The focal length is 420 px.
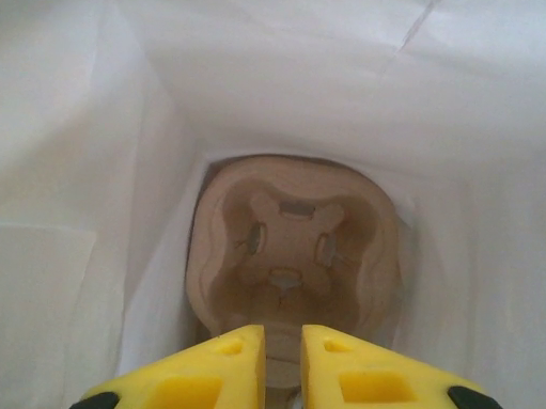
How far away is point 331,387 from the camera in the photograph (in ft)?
0.216

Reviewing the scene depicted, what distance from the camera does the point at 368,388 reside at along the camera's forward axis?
7.3 cm

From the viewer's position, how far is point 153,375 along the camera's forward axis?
71 mm

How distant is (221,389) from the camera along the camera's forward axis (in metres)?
0.068

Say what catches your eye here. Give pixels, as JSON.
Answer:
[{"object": "brown cardboard cup carrier", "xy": [292, 245]}]

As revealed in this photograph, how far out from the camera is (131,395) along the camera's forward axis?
65 mm

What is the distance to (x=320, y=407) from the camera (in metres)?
0.062

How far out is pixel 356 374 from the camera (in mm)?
72

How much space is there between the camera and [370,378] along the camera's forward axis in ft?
0.237
